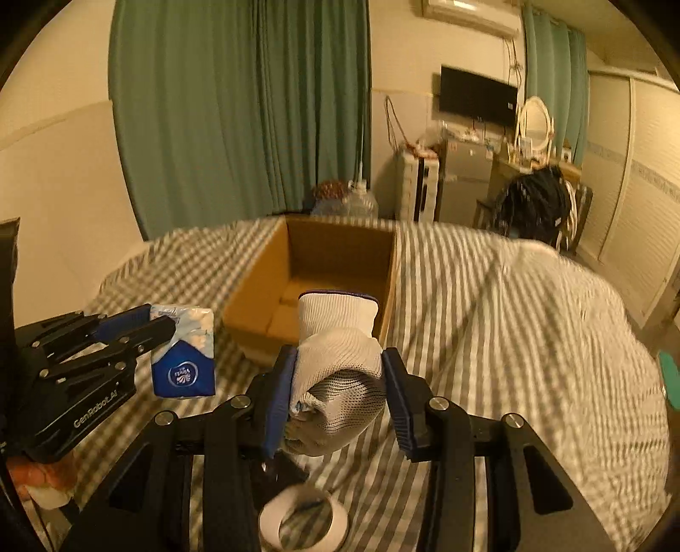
Can you tell me whether the point at <135, 266> or the point at <182, 215> is closer to the camera?
Options: the point at <182, 215> | the point at <135, 266>
Answer: the point at <135, 266>
Checking: how far is the rolled white glove at pixel <338, 365> from my camera right now?
Options: 10.5 cm | 19.0 cm
Answer: 10.5 cm
Check if the point at <145, 117> is closer to camera than the point at <270, 300>.
Options: Yes | No
Answer: No
